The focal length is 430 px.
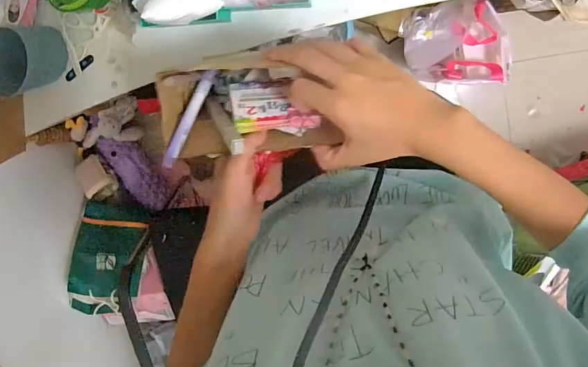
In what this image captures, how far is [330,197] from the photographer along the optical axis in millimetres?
431

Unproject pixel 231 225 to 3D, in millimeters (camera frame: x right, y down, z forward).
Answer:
(-52, 35, 351)

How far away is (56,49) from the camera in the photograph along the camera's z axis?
0.53 metres

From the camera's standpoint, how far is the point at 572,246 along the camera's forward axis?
278mm

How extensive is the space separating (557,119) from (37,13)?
1.35 meters

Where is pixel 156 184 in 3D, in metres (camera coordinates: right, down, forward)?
(-0.407, 0.002, 1.217)

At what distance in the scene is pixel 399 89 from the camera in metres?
0.31

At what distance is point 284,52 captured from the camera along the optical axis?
33.2 cm

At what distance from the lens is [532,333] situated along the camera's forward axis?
0.660ft

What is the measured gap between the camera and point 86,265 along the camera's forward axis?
1.02 metres

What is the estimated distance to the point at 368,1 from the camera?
48.4cm

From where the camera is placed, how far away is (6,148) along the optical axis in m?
0.54

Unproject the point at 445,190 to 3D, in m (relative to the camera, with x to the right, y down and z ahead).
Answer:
(0.153, 0.006, 0.410)
